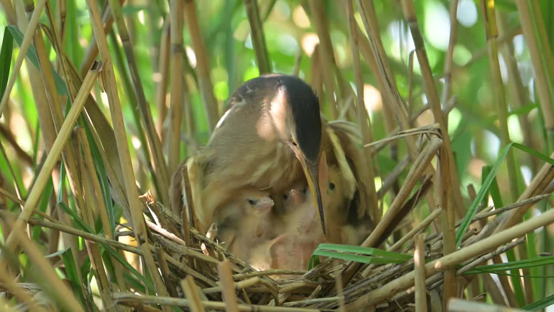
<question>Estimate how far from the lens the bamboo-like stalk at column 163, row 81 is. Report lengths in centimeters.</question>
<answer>67.4 cm</answer>
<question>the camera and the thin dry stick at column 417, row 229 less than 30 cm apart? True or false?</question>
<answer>false</answer>
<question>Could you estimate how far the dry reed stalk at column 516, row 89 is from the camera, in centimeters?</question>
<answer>67.7 cm</answer>
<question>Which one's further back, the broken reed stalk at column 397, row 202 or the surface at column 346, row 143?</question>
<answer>the surface at column 346, row 143</answer>
